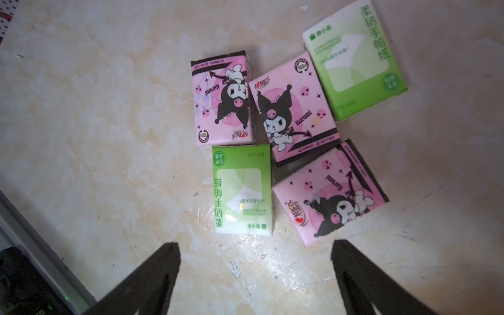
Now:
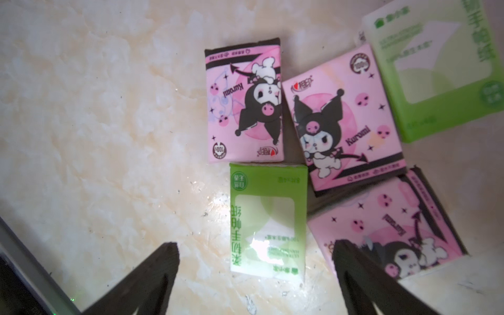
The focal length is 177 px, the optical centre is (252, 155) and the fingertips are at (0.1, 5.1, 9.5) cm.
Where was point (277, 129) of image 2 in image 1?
[246, 117]
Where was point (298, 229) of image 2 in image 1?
[265, 192]
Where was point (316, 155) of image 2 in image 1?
[275, 134]
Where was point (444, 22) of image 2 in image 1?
[354, 34]
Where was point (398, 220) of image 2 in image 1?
[336, 179]
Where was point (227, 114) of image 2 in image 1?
[208, 108]
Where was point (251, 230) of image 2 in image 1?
[229, 196]
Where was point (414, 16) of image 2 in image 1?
[335, 31]
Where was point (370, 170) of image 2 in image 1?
[314, 143]
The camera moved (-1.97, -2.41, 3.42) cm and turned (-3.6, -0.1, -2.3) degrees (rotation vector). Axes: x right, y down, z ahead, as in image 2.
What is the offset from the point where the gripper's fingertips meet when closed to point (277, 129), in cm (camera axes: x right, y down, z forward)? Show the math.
In image 1: (246, 117)
Lens distortion: small
Without the rotation = (246, 117) rotated by (3.6, 0.1, 2.3) degrees = (248, 105)
Disparity in x = 248 - 277 = -29 px
Pixels from centre = 248 - 252 = -4 px
Depth = (focal length * move right - pixels from centre * move ahead) / disparity = (177 * (-1.97) - (-4) * 3.42) / (-29) = (-348.69 - (-13.68)) / (-29) = -335.01 / (-29) = 11.6 cm
Right of the camera = (x - centre x) * depth / focal length = (277 - 252) * 11.6 / 177 = 1.6 cm
Down from the camera = (y - centre y) * depth / focal length = (129 - 155) * 11.6 / 177 = -1.7 cm
Offset = (right, down, depth) - fingertips = (1.6, -1.7, 11.6) - (0.1, 5.1, 9.5) = (1.5, -6.8, 2.1) cm
If I closed now, would that point be between the fingertips? no
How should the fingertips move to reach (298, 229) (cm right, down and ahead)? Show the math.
In image 1: (265, 192)
Lens distortion: small
Without the rotation = (265, 192) rotated by (3.6, 0.1, 2.3) degrees = (264, 181)
Disparity in y = 181 - 229 = -48 px
Pixels from centre = 181 - 155 = 26 px
Depth = (focal length * move down - pixels from centre * move ahead) / disparity = (177 * (-2.41) - 26 * 3.42) / (-48) = (-426.57 - 88.92) / (-48) = -515.49 / (-48) = 10.7 cm
Right of the camera: about 2.8 cm
Down from the camera: about 4.2 cm
Offset = (right, down, depth) - fingertips = (2.8, 4.2, 10.7) - (0.1, 5.1, 9.5) = (2.7, -0.9, 1.2) cm
If I closed now, would that point be between the fingertips? no
